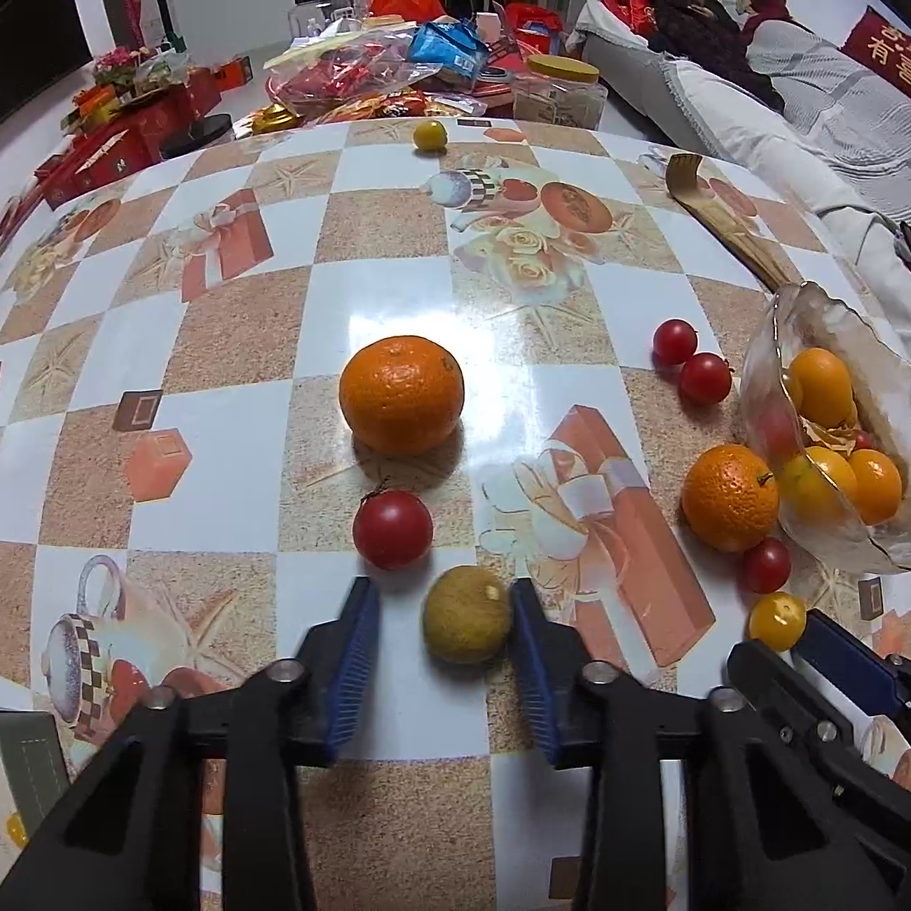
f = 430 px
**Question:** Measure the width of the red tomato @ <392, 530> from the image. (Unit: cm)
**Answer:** 2.3 cm

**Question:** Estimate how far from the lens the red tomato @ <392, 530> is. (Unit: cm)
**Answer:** 11.5 cm

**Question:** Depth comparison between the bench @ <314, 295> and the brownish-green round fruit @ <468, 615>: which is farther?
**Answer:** The bench

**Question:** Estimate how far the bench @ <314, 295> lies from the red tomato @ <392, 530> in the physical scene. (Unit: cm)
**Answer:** 11.6 cm

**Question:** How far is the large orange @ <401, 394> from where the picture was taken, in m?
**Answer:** 0.119 m

